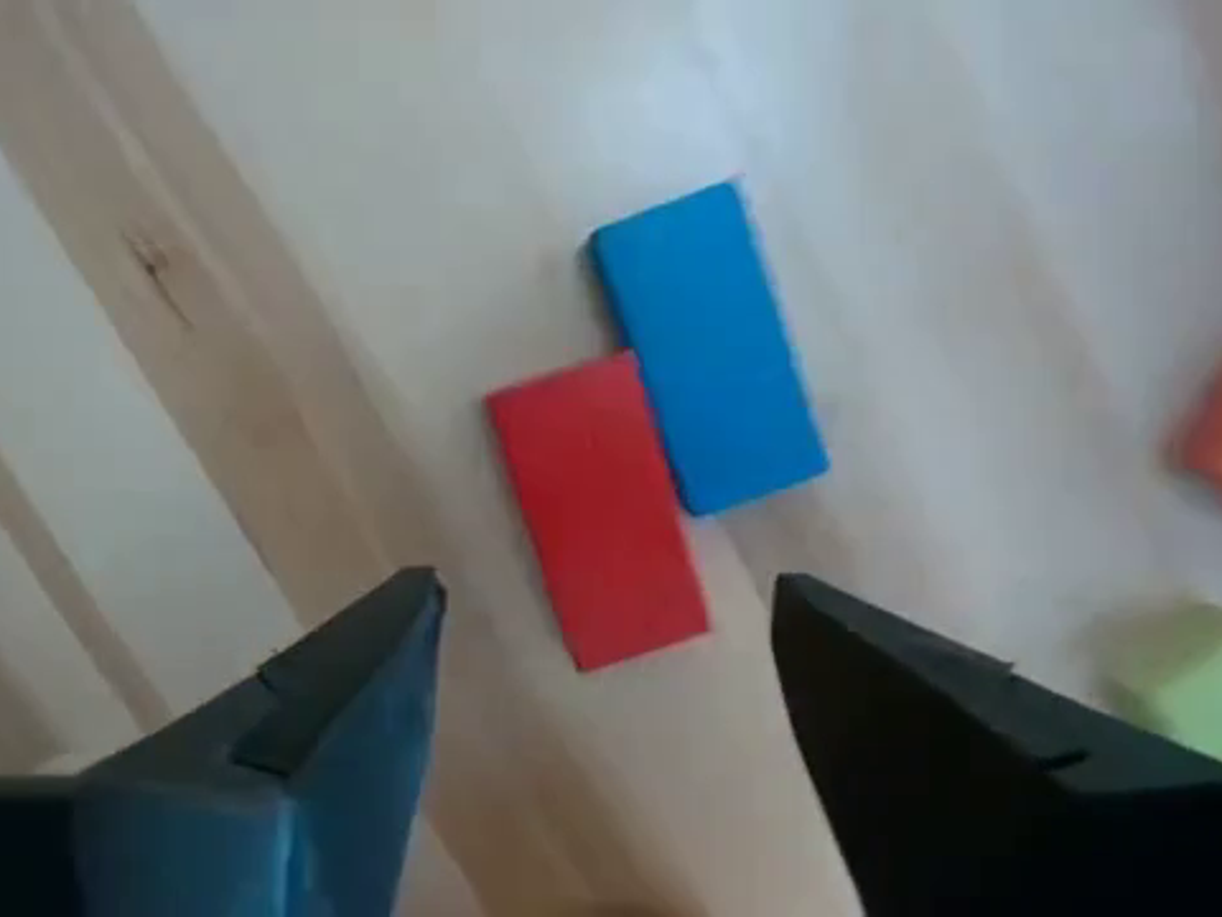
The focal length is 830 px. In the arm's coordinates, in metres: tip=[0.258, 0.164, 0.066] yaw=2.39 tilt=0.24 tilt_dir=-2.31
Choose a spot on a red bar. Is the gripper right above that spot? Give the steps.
Red bar: at (594, 510)
Spot straight below the gripper: (586, 523)
Error right in the picture ≈ 0.002 m
Error up in the picture ≈ 0.003 m
Picture right, in the arm's axes = (cos(yaw), sin(yaw)) = (cos(2.39), sin(2.39)) = (-0.731, 0.683)
Picture up, in the arm's axes = (-sin(yaw), cos(yaw)) = (-0.683, -0.731)
Move = error right × picture right + error up × picture up = 0.002 × (-0.731, 0.683) + 0.003 × (-0.683, -0.731) = (-0.004, -0.001) m
Target = tip + move = (0.258, 0.164) + (-0.004, -0.001) = (0.254, 0.163) m
Distance to move = √((-0.004)² + (-0.001)²) = 0.004 m
Lined up (within 0.02 m)? 0.004 < 0.02, so yes
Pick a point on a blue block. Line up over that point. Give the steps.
Blue block: at (709, 345)
Spot straight below the gripper: (586, 523)
Error right in the picture ≈ 0.024 m
Error up in the picture ≈ 0.036 m
Picture right, in the arm's axes = (cos(yaw), sin(yaw)) = (cos(2.39), sin(2.39)) = (-0.731, 0.683)
Picture up, in the arm's axes = (-sin(yaw), cos(yaw)) = (-0.683, -0.731)
Move = error right × picture right + error up × picture up = 0.024 × (-0.731, 0.683) + 0.036 × (-0.683, -0.731) = (-0.042, -0.010) m
Target = tip + move = (0.258, 0.164) + (-0.042, -0.010) = (0.216, 0.154) m
Distance to move = √((-0.042)² + (-0.010)²) = 0.043 m
Lined up to begin with (within 0.02 m)? 0.043 ≥ 0.02, so no
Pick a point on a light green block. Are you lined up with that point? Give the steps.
Light green block: at (1215, 686)
Spot straight below the gripper: (586, 523)
Error right in the picture ≈ 0.142 m
Error up in the picture ≈ -0.039 m
Picture right, in the arm's axes = (cos(yaw), sin(yaw)) = (cos(2.39), sin(2.39)) = (-0.731, 0.683)
Picture up, in the arm's axes = (-sin(yaw), cos(yaw)) = (-0.683, -0.731)
Move = error right × picture right + error up × picture up = 0.142 × (-0.731, 0.683) + (-0.039) × (-0.683, -0.731) = (-0.077, 0.125) m
Target = tip + move = (0.258, 0.164) + (-0.077, 0.125) = (0.181, 0.289) m
Distance to move = √((-0.077)² + 0.125²) = 0.147 m
Lined up (within 0.02 m)? 0.147 ≥ 0.02, so no
